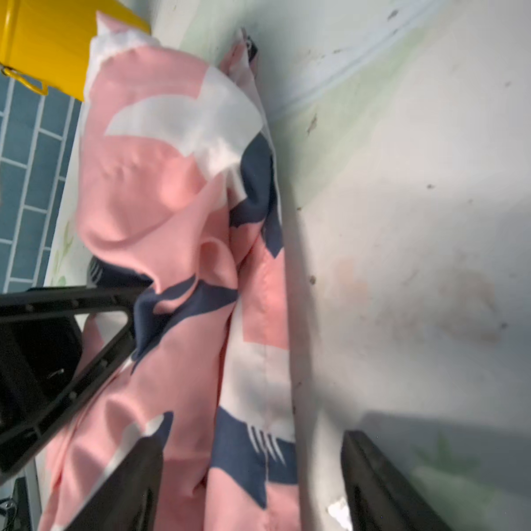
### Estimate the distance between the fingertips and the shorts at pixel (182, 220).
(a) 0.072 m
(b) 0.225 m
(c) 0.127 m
a

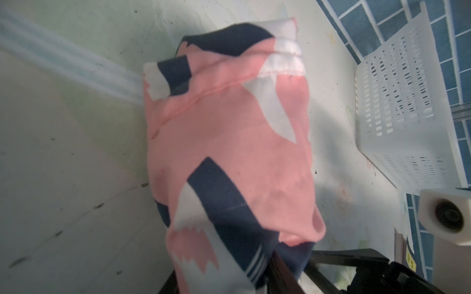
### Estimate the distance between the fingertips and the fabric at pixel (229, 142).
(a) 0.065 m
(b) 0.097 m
a

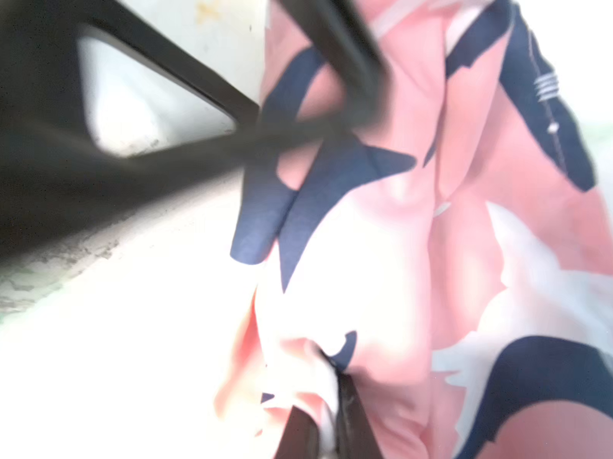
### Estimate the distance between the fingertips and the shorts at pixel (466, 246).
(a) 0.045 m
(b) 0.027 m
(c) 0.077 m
c

